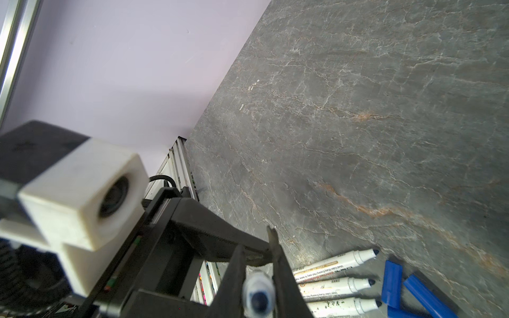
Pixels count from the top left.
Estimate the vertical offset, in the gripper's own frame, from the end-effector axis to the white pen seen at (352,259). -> 9.3 centimeters down
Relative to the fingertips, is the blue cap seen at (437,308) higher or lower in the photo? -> lower
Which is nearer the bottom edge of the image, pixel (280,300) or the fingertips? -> pixel (280,300)
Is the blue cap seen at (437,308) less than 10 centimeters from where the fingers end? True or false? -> false
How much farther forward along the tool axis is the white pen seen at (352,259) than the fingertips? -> approx. 6.0 centimeters
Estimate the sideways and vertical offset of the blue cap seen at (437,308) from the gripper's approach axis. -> 14.6 centimeters right, then 8.3 centimeters down
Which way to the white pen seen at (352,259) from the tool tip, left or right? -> right
